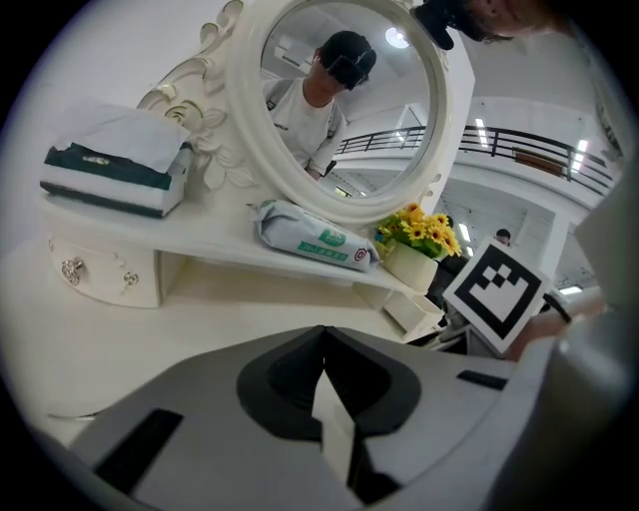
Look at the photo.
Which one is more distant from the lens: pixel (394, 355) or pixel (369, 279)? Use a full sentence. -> Checking pixel (394, 355) against pixel (369, 279), the farther from the camera turns out to be pixel (369, 279).
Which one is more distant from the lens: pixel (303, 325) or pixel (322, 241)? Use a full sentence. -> Checking pixel (303, 325) against pixel (322, 241), the farther from the camera turns out to be pixel (303, 325).
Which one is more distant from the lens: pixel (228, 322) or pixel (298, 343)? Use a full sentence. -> Checking pixel (228, 322) against pixel (298, 343), the farther from the camera turns out to be pixel (228, 322).
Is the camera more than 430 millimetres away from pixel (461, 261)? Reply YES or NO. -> YES
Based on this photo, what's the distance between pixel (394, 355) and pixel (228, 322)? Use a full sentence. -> Measured point to point, pixel (394, 355) and pixel (228, 322) are 167 millimetres apart.
